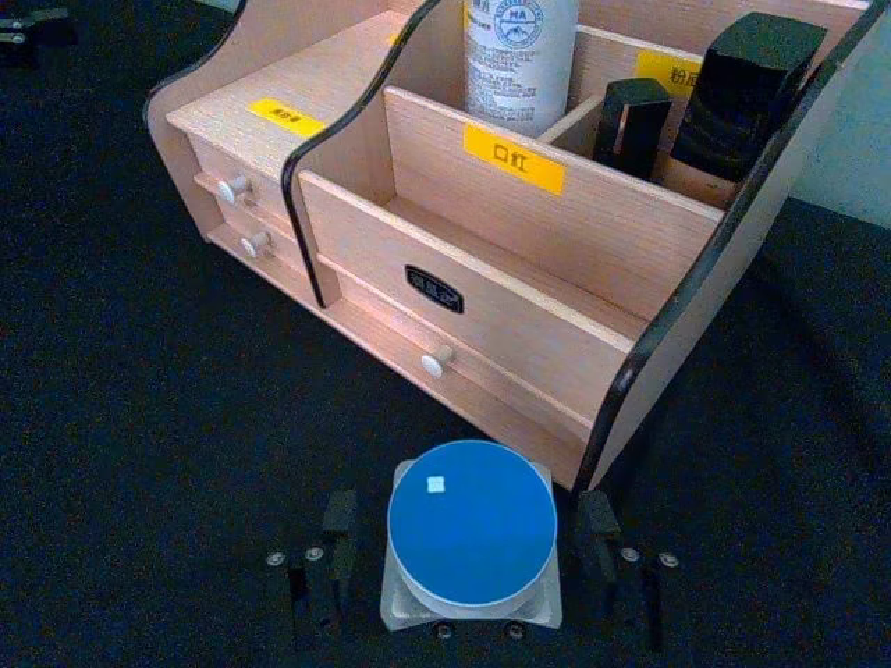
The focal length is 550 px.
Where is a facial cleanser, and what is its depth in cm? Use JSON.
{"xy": [515, 63], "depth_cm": 21.6}
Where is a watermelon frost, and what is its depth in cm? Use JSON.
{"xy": [472, 522], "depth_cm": 16.9}
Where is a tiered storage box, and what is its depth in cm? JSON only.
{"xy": [474, 292], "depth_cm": 20.3}
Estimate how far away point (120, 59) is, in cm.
54.1
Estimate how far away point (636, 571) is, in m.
0.131
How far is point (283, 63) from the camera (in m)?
0.322
